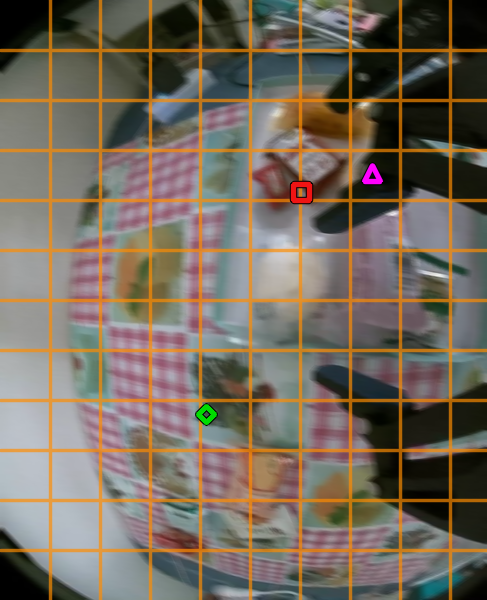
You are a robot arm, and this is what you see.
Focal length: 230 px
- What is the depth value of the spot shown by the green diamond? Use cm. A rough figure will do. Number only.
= 21
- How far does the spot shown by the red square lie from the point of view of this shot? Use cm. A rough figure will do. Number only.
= 19
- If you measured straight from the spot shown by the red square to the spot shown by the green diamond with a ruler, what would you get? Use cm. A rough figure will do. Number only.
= 23
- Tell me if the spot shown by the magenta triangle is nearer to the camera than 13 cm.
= yep
